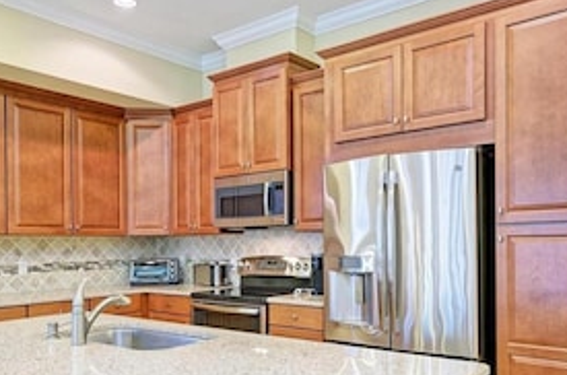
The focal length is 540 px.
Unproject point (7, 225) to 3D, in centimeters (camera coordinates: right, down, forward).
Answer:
(-200, 28, 377)

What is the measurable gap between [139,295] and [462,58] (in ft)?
9.72

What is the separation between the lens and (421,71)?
3061 mm

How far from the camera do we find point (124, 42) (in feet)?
14.5

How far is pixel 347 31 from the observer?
4247 mm

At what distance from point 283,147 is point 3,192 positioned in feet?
6.70

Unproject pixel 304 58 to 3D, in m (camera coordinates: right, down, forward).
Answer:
(0.14, -0.95, 4.19)

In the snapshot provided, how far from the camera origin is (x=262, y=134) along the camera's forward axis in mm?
4076

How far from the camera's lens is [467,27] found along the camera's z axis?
293cm

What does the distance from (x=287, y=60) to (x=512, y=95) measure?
1.72 m

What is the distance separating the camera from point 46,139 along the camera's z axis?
4115mm

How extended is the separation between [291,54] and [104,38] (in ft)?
4.92

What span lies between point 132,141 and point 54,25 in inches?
46.0

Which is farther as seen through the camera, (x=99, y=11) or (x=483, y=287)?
(x=99, y=11)

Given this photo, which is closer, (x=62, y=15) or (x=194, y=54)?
(x=62, y=15)

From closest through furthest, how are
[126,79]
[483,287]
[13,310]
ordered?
[483,287] < [13,310] < [126,79]

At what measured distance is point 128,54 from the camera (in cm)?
447

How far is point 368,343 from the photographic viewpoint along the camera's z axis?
304cm

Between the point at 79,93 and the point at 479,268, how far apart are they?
3263 millimetres

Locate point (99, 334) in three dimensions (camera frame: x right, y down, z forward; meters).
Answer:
(-0.83, 0.66, 2.31)

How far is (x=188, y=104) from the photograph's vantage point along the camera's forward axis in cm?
478

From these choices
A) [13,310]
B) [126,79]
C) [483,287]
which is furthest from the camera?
[126,79]

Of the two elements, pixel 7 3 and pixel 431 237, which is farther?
pixel 7 3
